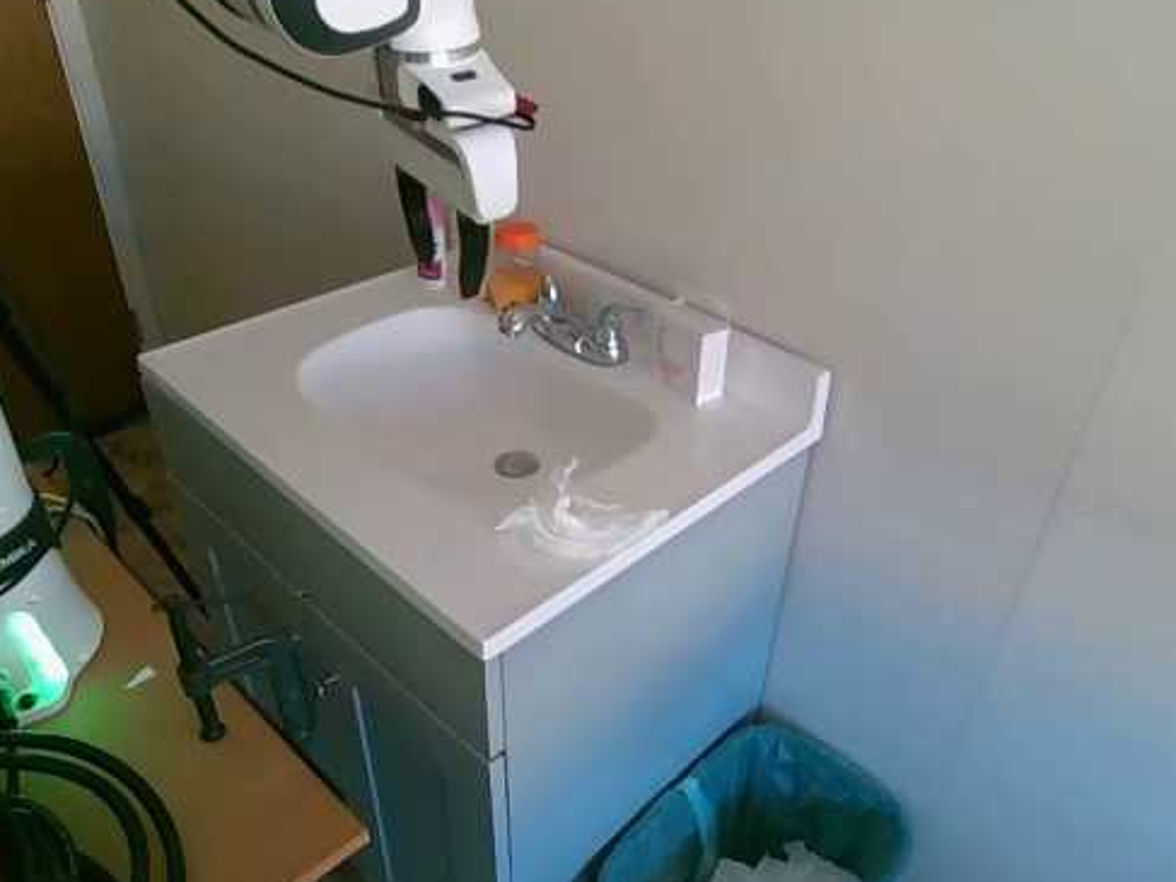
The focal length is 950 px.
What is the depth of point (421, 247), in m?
0.922
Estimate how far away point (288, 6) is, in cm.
65.2
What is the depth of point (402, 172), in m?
0.884
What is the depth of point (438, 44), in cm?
73.7
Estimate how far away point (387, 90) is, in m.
0.769
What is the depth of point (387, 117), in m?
0.849
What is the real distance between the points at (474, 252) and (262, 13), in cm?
24.8
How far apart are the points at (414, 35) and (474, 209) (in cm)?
13.5
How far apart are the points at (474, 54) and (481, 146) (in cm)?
7.9
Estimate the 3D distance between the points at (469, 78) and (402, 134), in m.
0.118
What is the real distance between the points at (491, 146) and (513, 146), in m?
0.020
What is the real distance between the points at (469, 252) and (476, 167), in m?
0.103
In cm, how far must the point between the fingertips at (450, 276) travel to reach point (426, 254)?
4.1
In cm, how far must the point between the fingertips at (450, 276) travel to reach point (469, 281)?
5.4
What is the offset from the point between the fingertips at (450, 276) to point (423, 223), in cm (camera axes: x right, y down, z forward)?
-2.5, -5.1, -0.1
